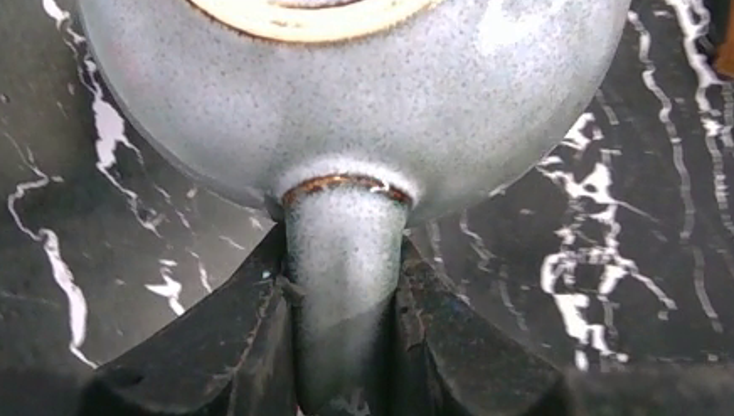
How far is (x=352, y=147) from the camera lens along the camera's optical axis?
10.4 cm

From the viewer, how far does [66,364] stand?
11.64 inches

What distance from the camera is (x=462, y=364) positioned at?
0.081m

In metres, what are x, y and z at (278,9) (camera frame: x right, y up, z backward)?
(-0.012, 0.027, -0.097)

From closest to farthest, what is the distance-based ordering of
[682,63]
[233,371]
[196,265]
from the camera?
[233,371], [196,265], [682,63]

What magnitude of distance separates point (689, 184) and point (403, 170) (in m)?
0.357

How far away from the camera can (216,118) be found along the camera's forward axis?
10.5 cm

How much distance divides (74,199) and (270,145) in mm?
214

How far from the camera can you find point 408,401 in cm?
10.4

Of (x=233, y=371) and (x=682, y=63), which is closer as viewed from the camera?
(x=233, y=371)

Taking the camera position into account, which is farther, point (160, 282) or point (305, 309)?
point (160, 282)

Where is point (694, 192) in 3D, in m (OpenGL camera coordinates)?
(0.187, 0.009, -0.418)

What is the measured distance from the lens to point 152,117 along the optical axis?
110 millimetres

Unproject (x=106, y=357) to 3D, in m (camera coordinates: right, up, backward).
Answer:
(-0.107, -0.061, -0.301)

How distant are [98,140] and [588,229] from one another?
0.250m

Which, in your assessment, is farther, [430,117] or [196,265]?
[196,265]

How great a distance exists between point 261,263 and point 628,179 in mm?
324

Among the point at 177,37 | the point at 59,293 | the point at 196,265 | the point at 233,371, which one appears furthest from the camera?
the point at 196,265

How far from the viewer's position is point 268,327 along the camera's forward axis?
9.6cm

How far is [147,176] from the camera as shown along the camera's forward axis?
0.303 m

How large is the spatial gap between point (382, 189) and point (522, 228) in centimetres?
27.9

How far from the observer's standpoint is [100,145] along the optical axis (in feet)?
0.967
